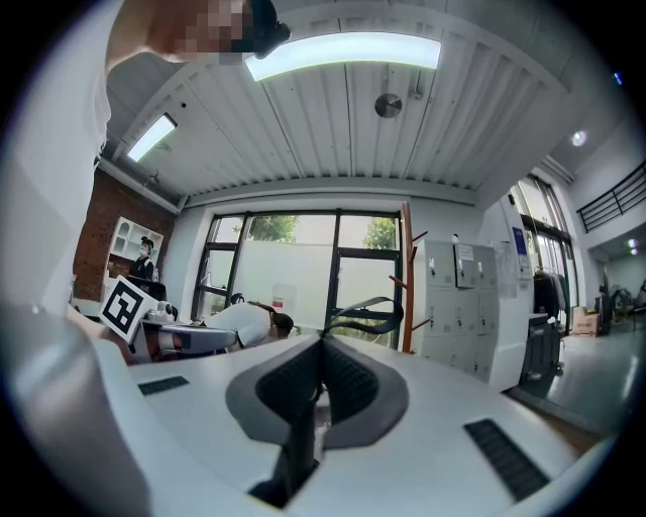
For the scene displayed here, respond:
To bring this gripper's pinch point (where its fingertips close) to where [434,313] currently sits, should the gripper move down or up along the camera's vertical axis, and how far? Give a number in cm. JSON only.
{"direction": "down", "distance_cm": 43.0}

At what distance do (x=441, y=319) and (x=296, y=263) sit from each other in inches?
75.64

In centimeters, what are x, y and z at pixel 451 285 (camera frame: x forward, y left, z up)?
(116.3, -116.8, -24.4)

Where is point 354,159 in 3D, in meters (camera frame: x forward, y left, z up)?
(1.732, -0.377, 1.281)

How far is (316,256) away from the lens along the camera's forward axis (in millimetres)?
2221

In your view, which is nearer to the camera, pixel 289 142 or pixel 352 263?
pixel 289 142

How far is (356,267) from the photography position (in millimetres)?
2098

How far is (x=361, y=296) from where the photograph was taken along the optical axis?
6.540 ft

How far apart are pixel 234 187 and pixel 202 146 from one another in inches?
37.34

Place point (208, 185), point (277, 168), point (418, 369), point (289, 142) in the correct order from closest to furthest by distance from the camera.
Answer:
point (418, 369)
point (289, 142)
point (277, 168)
point (208, 185)

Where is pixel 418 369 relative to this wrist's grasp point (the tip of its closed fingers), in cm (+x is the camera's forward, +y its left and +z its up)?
(-4.0, -5.9, -0.9)

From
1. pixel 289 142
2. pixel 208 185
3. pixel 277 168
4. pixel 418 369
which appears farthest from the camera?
pixel 208 185

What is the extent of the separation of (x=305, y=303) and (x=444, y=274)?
5.621 feet

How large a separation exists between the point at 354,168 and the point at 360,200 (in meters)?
0.46

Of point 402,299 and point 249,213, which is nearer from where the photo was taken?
point 402,299

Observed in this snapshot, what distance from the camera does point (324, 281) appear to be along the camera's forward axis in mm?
2113

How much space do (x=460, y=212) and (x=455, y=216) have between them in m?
0.14

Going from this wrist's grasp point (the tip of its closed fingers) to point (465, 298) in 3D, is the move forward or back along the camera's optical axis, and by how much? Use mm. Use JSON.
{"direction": "forward", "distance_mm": 999}

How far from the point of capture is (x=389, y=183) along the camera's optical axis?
1902 mm

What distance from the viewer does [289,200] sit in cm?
222.1

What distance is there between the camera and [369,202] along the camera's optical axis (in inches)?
81.27

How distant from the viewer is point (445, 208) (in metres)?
1.81

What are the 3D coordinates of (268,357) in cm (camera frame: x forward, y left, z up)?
(7.6, 3.3, -5.7)

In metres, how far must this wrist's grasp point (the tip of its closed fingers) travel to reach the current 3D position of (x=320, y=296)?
2.02

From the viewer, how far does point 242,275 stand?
2366mm

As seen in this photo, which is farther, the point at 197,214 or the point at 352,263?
the point at 197,214

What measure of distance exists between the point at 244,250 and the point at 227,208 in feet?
3.18
